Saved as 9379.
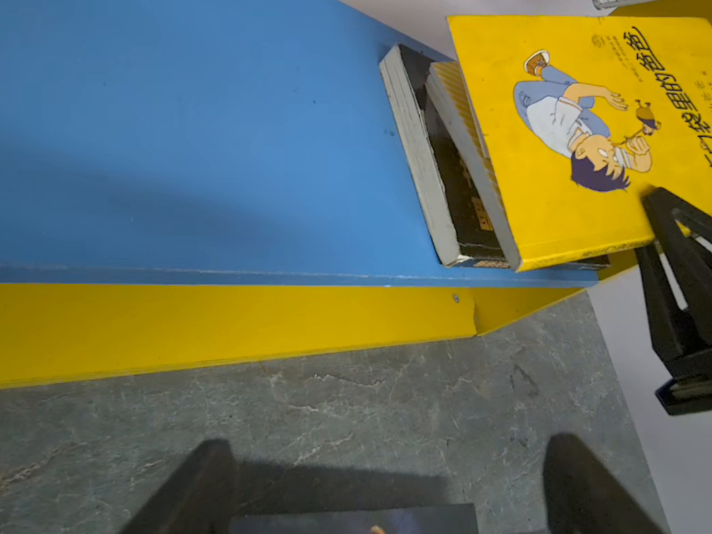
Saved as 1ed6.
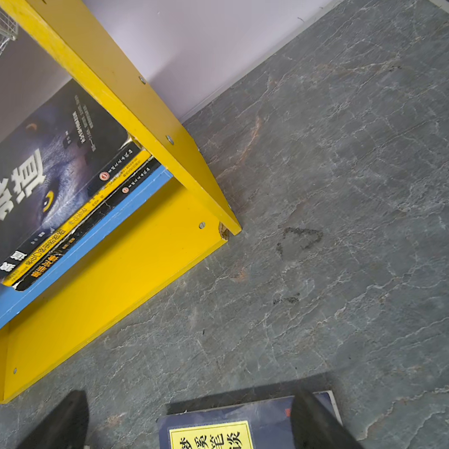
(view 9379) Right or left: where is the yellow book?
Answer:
right
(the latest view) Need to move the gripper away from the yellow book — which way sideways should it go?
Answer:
right
